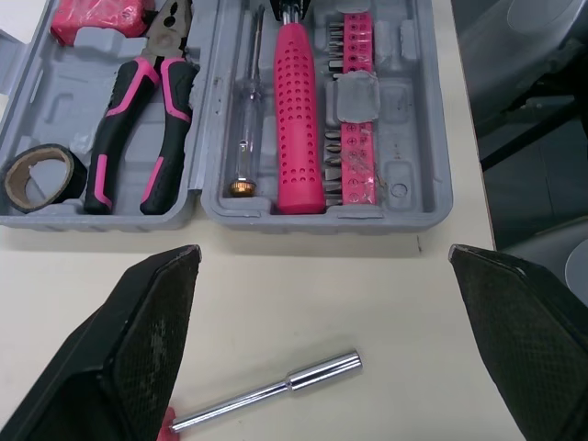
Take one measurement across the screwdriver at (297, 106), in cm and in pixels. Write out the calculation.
Actual size ≈ 2.2 cm
Opposite edges: (275, 107), (316, 106)
Size in the image = √((316 - 275)² + (107 - 106)²) = 41 px
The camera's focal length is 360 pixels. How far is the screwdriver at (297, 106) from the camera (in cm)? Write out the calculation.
Depth = focal length · actual size / size in the image = 360 · 2.2 / 41 = 19.3 cm
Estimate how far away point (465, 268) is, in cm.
9.4
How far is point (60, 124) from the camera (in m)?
0.22
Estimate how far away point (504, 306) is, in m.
0.08
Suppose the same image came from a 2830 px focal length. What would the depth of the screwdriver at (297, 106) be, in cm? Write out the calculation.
Depth = focal length · actual size / size in the image = 2830 · 2.2 / 41 = 151.9 cm
